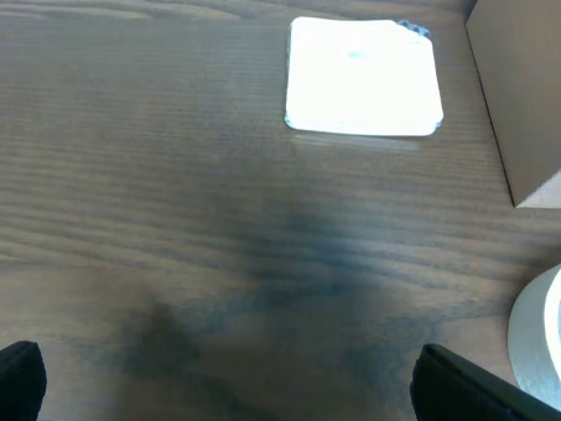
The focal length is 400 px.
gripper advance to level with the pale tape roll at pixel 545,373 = 3.4 cm
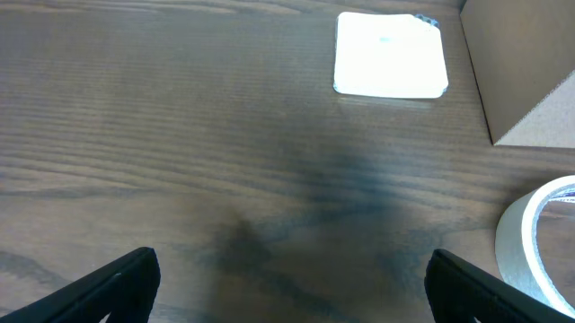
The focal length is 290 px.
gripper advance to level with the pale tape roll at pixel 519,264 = 3.6 cm
